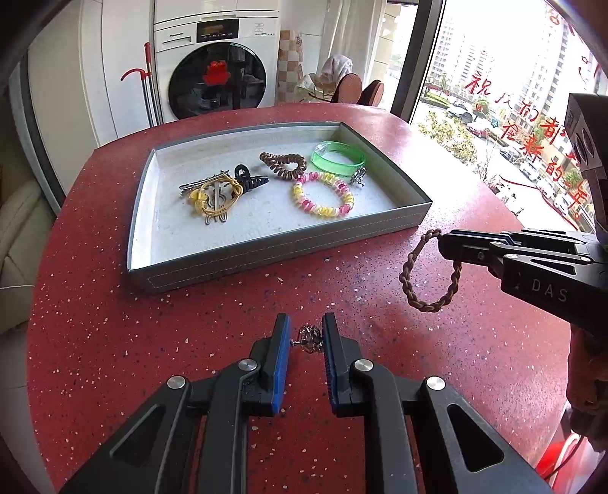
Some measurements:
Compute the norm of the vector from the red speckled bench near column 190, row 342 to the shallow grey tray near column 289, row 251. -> about 10 cm
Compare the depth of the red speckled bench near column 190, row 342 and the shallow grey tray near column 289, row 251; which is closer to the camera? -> the red speckled bench
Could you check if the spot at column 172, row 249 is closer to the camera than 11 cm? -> no
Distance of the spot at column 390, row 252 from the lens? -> about 22 cm
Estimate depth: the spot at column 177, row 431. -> about 5 cm
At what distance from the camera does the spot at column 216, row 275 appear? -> about 18 cm
